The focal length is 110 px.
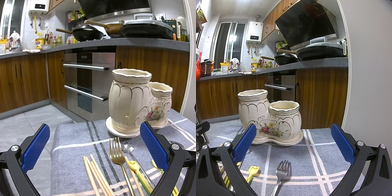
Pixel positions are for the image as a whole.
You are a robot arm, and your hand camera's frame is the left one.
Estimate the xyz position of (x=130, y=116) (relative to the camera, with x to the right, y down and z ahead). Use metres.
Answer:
(0.066, 0.037, 0.218)

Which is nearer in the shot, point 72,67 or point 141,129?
point 141,129

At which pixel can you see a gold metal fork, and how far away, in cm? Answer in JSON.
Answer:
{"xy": [118, 156], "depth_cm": 20.4}

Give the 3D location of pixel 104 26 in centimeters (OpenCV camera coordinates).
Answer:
(5.9, -58.7, 79.6)

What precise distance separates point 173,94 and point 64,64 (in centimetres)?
90.0

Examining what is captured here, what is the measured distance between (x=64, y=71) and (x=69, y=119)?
54.2 centimetres

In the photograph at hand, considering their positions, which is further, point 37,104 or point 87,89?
point 37,104

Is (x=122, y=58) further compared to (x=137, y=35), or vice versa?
(x=122, y=58)

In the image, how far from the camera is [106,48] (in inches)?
28.51

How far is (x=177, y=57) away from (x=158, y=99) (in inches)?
14.13

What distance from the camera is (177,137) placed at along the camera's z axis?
0.236 m

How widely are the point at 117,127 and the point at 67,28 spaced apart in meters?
1.964

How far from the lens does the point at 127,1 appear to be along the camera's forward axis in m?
0.817

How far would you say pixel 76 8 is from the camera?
140.3 centimetres

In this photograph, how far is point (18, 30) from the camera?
1338 mm

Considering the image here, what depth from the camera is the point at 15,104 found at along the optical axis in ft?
3.818

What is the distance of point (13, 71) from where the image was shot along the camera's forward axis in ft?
3.412

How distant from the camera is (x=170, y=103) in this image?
23.7cm
